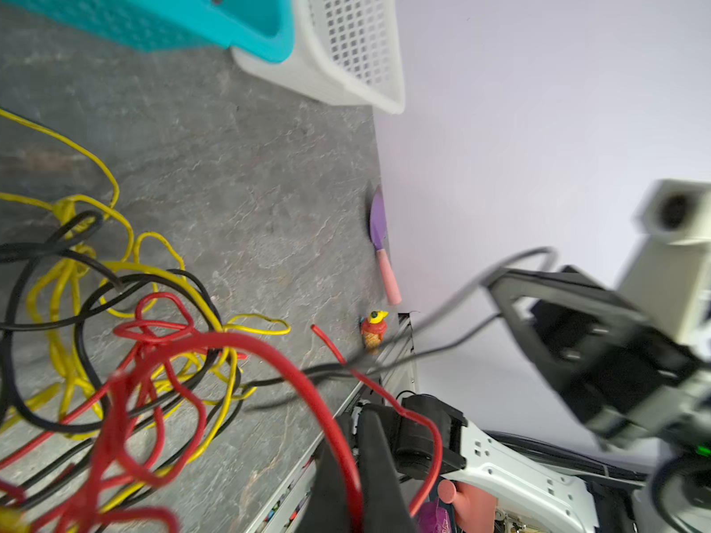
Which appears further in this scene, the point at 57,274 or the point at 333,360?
the point at 333,360

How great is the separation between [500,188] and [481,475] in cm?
45.6

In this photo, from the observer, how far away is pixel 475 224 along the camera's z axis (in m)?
0.620

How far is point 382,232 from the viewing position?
1.953 ft

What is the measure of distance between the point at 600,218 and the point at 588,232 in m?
0.027

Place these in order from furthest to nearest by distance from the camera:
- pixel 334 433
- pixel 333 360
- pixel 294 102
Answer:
pixel 333 360 → pixel 294 102 → pixel 334 433

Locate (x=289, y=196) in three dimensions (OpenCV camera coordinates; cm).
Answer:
(-7.8, -7.8, 34.9)

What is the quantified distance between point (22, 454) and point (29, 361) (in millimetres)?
43

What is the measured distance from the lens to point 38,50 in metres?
0.162

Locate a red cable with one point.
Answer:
(333, 427)

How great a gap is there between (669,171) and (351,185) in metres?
0.512

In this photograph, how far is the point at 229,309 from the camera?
0.267m

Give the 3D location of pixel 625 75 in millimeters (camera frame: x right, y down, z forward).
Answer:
(431, -286, 486)

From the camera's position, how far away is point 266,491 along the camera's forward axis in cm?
29.3

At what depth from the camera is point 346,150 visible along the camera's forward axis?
0.486 metres

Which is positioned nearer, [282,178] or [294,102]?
[282,178]

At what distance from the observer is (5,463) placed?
0.472 ft

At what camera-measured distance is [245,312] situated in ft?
0.927
